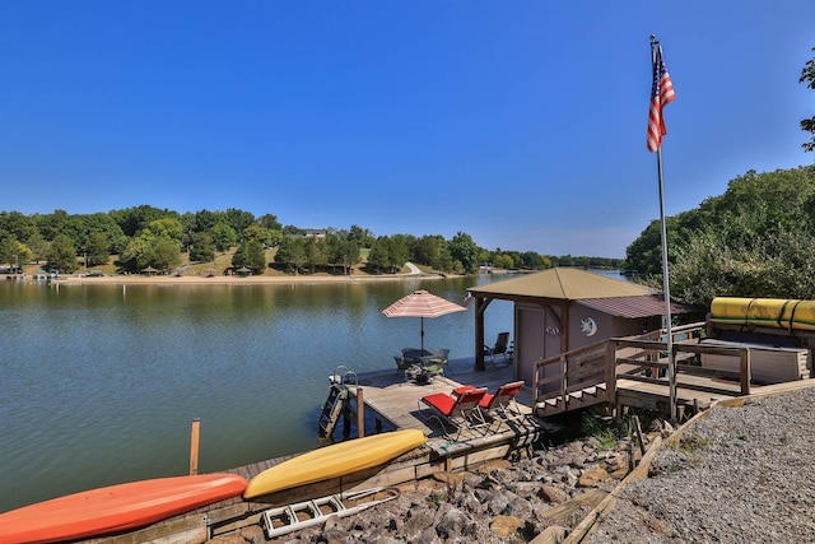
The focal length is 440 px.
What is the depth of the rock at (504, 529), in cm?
483.2
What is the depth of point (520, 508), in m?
5.266
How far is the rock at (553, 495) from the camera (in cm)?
553.5
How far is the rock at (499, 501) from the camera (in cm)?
554.7
